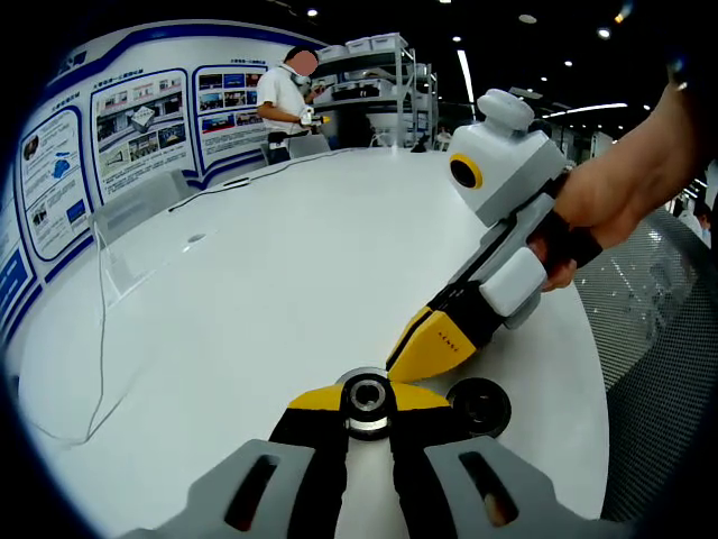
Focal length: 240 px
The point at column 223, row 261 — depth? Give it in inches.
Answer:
The point at column 223, row 261 sits about 11.4 in away.
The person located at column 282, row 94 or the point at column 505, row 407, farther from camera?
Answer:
Farther: the person located at column 282, row 94
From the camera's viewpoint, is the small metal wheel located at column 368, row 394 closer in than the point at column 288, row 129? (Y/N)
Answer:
Y
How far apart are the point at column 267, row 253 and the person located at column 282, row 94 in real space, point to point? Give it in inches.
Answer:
About 61.1 in apart.
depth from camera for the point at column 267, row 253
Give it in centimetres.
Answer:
That's 29.8 cm.
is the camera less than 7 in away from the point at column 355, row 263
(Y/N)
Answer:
N
